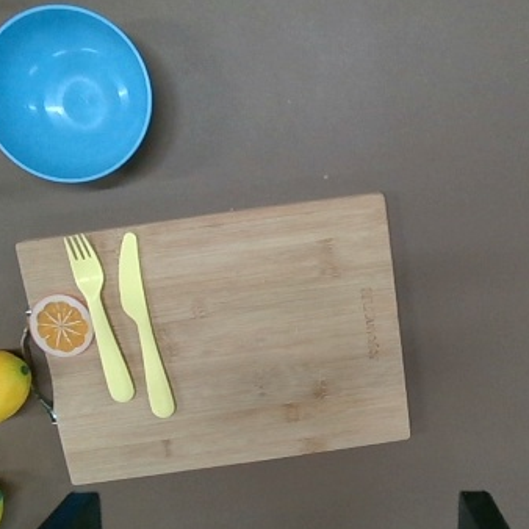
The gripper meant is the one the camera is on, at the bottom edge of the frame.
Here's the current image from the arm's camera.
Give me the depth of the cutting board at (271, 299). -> Close to 552mm.
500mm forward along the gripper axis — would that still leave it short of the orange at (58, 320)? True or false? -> False
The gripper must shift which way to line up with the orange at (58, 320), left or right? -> Confirmed: left.
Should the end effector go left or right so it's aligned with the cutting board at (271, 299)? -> Left, judging by the image.
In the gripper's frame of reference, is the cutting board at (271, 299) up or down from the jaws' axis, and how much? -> I'd say 7mm up.
